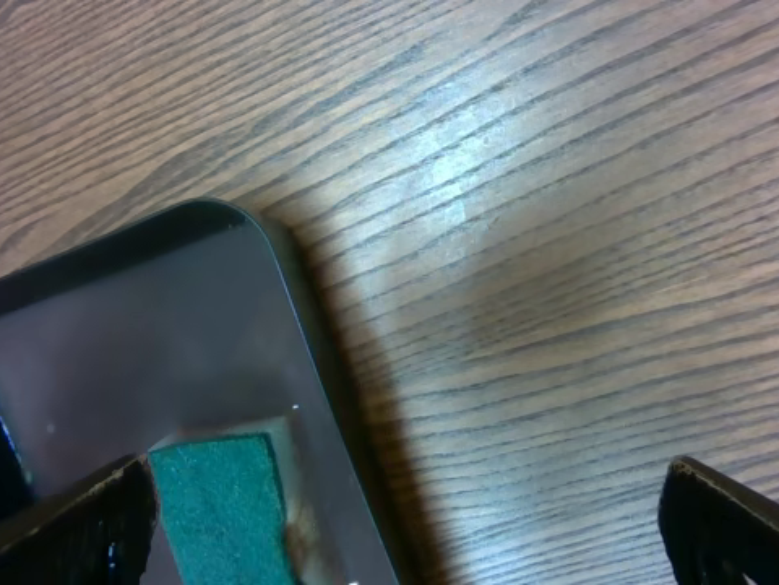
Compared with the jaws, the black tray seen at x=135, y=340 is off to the left.
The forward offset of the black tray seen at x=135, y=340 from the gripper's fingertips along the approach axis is 5.1 in.
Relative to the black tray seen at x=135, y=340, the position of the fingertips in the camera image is lower.
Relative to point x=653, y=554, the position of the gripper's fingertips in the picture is higher.
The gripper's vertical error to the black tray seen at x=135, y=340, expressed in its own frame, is 1.8 in down.
